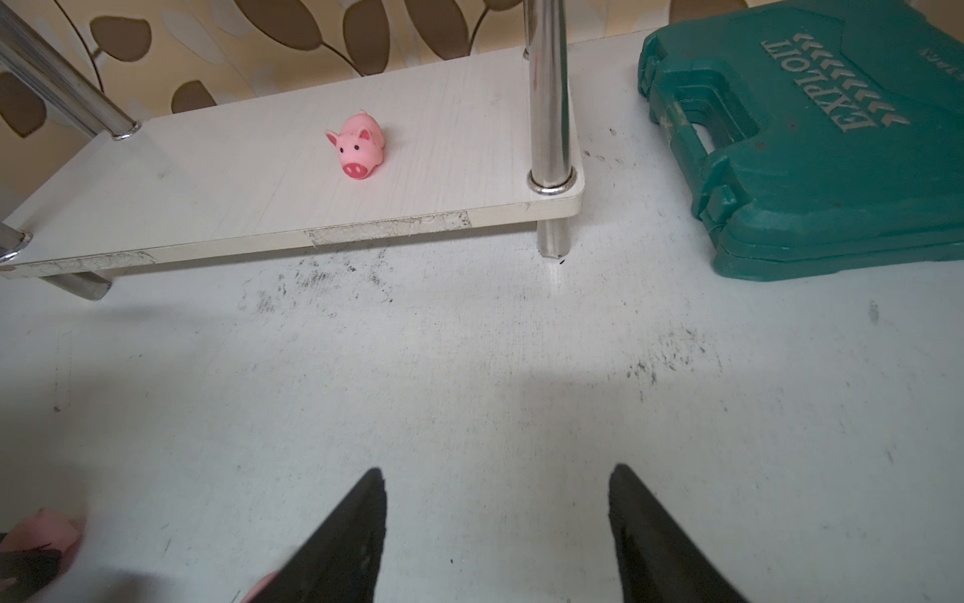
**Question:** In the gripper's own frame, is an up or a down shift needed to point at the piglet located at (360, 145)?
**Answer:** up

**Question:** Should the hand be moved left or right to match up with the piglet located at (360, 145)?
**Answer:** left

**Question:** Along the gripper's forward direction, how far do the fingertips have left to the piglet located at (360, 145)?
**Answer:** 20.5 centimeters

